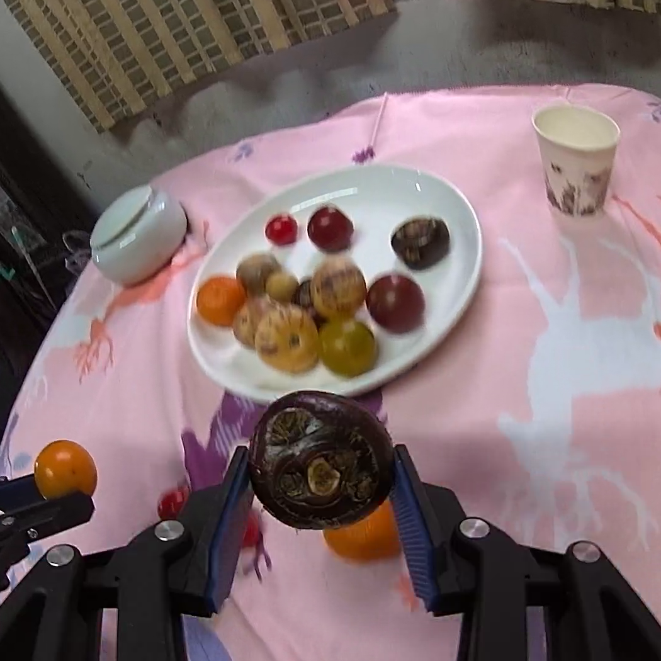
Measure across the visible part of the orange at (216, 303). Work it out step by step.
Real size: about 4.3 cm
Edge pixels: (207, 320), (232, 277)
Apparent size = sqrt((232 - 207)^2 + (320 - 277)^2) = 50 px
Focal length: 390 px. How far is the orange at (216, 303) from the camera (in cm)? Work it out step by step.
Depth = focal length * real size / apparent size = 390 * 4.3 / 50 = 33.5 cm
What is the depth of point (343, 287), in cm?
24.5
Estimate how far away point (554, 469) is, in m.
0.187
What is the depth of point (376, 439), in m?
0.109
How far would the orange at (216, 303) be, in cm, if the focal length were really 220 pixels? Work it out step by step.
Depth = focal length * real size / apparent size = 220 * 4.3 / 50 = 18.9 cm
